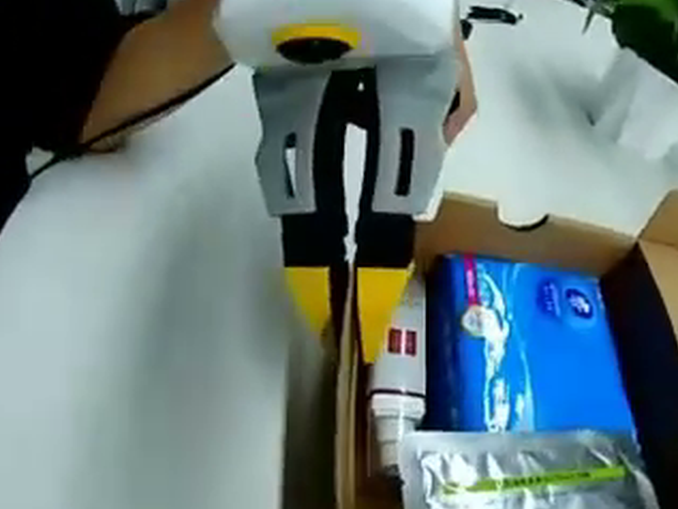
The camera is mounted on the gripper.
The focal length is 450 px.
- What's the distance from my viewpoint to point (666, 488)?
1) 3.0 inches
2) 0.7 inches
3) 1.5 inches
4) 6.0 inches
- 4
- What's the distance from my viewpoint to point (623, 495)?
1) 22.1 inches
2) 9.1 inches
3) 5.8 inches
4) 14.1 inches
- 3
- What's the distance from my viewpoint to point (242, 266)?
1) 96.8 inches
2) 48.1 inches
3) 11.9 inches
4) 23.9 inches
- 3
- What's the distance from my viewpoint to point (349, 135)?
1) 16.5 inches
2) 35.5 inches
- 1
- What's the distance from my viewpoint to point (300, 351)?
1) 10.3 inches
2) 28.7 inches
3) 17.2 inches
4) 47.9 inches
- 1
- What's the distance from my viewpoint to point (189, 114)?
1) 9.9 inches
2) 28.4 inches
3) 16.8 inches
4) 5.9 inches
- 3
